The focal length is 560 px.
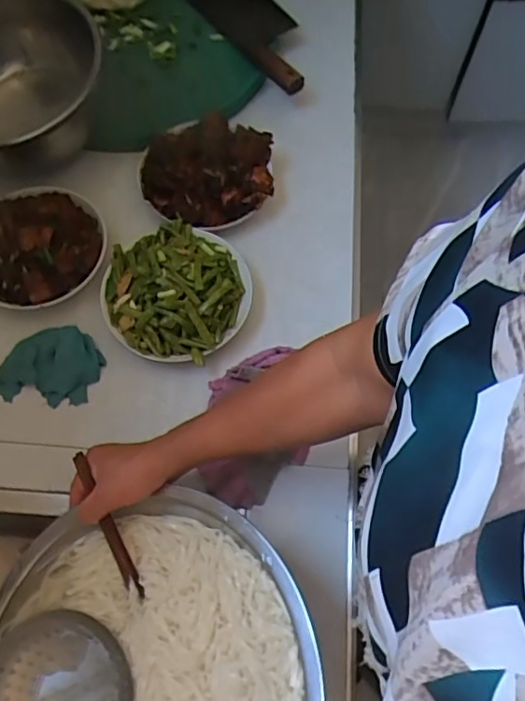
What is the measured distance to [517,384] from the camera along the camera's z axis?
217mm

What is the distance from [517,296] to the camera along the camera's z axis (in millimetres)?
220

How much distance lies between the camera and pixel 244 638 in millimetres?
500

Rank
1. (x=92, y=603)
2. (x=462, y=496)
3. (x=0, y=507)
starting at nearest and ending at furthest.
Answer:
(x=462, y=496) → (x=92, y=603) → (x=0, y=507)

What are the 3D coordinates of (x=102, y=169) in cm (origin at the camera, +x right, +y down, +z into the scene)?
(-22.2, -25.0, 77.4)

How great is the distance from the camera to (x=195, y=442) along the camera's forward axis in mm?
490

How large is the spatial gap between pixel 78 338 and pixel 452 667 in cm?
54.7

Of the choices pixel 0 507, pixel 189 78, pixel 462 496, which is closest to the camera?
pixel 462 496

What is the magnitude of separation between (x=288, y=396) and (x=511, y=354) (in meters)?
0.241

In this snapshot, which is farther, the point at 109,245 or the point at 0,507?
the point at 109,245

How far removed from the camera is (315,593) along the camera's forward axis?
1.912 feet

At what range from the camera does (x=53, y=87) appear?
0.797 m

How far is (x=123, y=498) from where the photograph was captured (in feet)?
1.697

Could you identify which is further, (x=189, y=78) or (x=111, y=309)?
(x=189, y=78)

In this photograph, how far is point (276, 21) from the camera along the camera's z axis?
839mm

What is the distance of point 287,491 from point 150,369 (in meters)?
0.209

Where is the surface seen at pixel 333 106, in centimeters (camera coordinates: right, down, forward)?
(10.5, -36.3, 83.0)

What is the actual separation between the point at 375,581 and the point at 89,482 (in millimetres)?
321

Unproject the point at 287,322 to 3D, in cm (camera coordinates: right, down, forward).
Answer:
(3.2, -3.6, 72.4)

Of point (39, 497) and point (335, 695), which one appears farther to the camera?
point (39, 497)

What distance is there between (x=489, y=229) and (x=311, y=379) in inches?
8.52

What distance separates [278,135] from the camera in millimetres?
811

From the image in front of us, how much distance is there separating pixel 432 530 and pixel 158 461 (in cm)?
30.7
